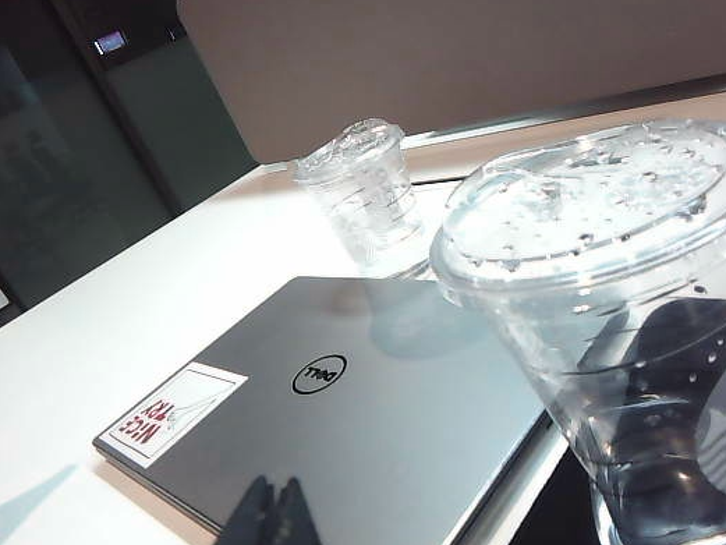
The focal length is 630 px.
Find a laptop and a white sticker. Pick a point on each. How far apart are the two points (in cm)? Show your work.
Laptop: at (376, 392), depth ≈ 37.3 cm
White sticker: at (153, 427), depth ≈ 46.1 cm
Difference across the image ≈ 16.3 cm
Depth difference = 46.1 - 37.3 = 8.8 cm
Total distance = √(difference across the image² + depth difference²) = √(16.3² + 8.8²) = 18.5 cm
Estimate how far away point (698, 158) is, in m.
0.168
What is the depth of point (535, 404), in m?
0.306
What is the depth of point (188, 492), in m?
0.370
